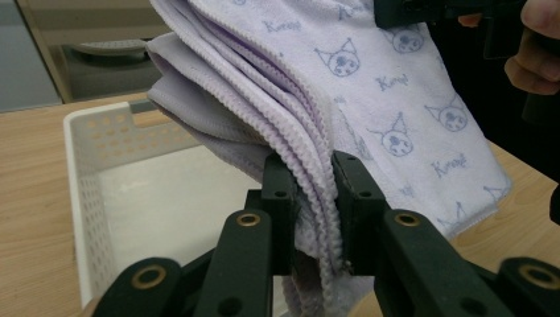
estimated depth of pixel 139,86 (millimetres):
1556
pixel 29,95 depth estimate (millimetres):
1179
pixel 15,144/pixel 390,153 farther from lens:
pixel 15,144
pixel 107,225 or pixel 509,235 farther away:
pixel 509,235
pixel 66,46 distance from lens (millimetres):
1763
est. distance pixel 29,95 to pixel 107,225 (millimetres):
1269
